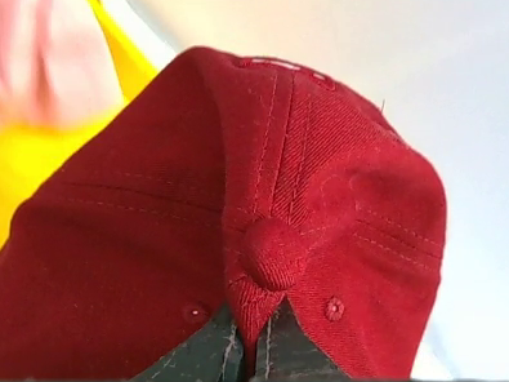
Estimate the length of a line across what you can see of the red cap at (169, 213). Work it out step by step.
True size: about 14.3 cm
Opposite edges: (16, 213), (445, 213)
Size in pixels = 445 - 16 = 429 px
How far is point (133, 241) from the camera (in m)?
0.145
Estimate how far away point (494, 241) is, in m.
0.604
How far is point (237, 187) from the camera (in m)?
0.123
